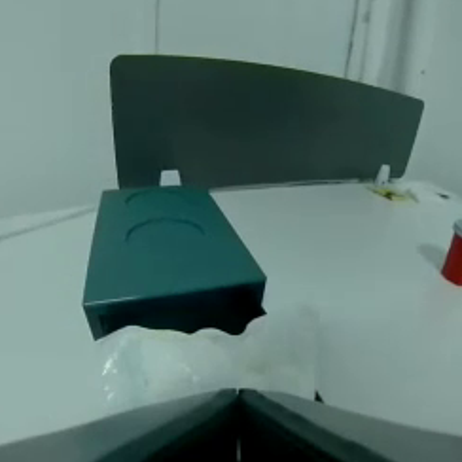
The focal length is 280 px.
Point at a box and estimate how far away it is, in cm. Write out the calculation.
Location: (169, 262)
Opposite edges: (89, 264), (252, 257)
Size in the image = √((252 - 89)² + (264 - 257)²) = 163 px
True size ≈ 15.0 cm
Distance from the camera = focal length · true size / size in the image = 280 · 15.0 / 163 = 25.8 cm
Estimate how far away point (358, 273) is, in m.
0.38
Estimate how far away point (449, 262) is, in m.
0.38
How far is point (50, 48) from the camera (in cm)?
39.2
